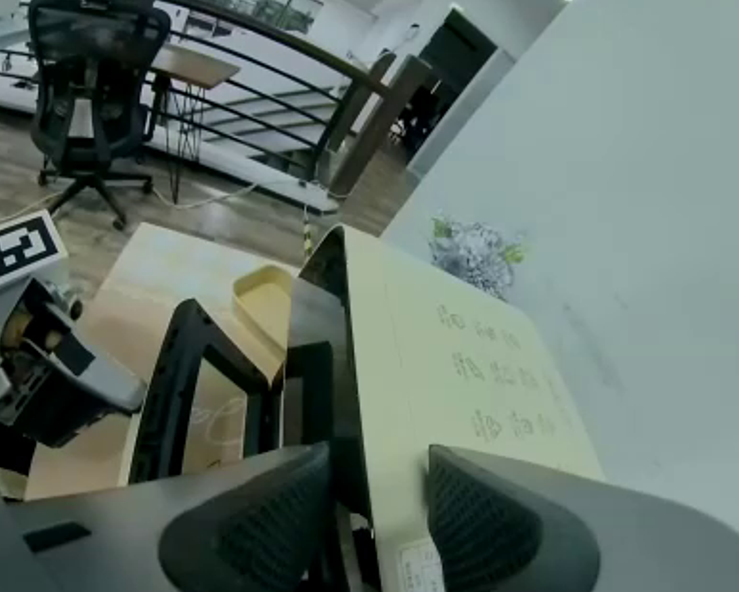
Operator: Which one is closer up, the toaster oven near <483, 368> or the spot at <268, 125>?
Robot: Closer: the toaster oven near <483, 368>
Operator: Which is farther away in this picture, the spot at <508, 508> or the spot at <425, 516>?
Robot: The spot at <425, 516> lies farther out.
Operator: Pick the nearer of the spot at <364, 340> and the spot at <619, 169>.
Robot: The spot at <364, 340> is the nearer one.
Operator: How far back from the lens is the spot at <234, 56>? (Unit: inches)
Robot: Close to 62.7 inches.
Operator: Range to the spot at <226, 458>? (Unit: inches)
Robot: Roughly 11.3 inches from the viewpoint.
